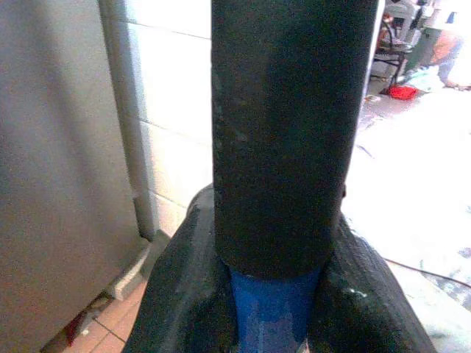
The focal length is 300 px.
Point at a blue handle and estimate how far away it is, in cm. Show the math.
Pixel: (271, 309)
Edge pixels: (237, 312), (310, 311)
Apparent size = sqrt((310 - 237)**2 + (312 - 311)**2) = 73 px
Actual size ~ 1.7 cm
Distance = focal length * actual size / apparent size = 300 * 1.7 / 73 = 7.0 cm
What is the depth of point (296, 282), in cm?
6.1
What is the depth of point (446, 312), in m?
0.921
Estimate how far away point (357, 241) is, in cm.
6.8
